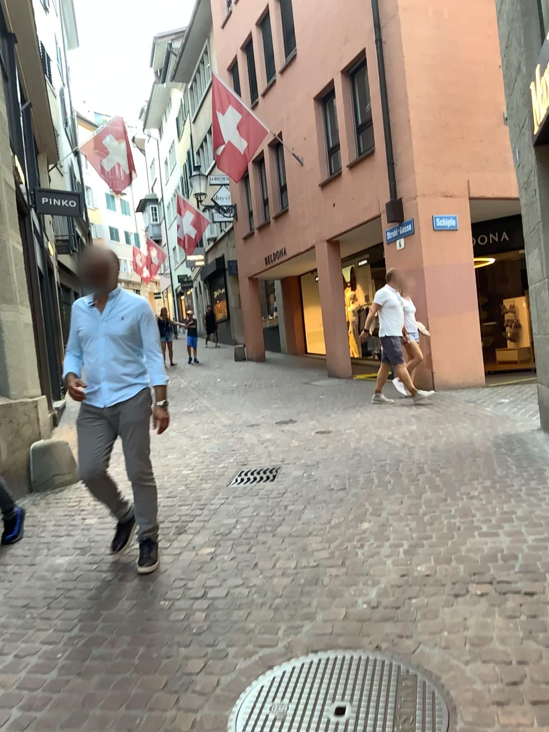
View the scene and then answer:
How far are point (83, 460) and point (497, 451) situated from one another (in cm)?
314

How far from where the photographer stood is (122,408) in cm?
343

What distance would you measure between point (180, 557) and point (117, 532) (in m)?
0.48

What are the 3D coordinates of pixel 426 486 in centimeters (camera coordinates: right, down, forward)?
(104, 87, 414)

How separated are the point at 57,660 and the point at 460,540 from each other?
199 cm

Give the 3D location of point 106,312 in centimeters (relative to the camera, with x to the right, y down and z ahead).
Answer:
(-95, -26, 346)

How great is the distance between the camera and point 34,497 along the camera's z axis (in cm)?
476

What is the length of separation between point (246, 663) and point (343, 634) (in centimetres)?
40

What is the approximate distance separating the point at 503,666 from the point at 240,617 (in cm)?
110

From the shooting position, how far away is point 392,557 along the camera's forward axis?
3066mm

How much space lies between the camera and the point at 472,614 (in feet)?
8.00

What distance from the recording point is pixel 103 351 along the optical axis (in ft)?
11.2

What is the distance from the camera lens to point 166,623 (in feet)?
8.85

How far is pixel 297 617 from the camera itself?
260cm

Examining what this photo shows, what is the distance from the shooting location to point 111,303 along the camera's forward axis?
3.48 metres

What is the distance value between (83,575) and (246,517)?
42.4 inches

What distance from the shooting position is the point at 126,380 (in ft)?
11.2

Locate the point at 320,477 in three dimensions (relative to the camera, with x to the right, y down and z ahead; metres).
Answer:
(0.36, 0.92, 4.67)
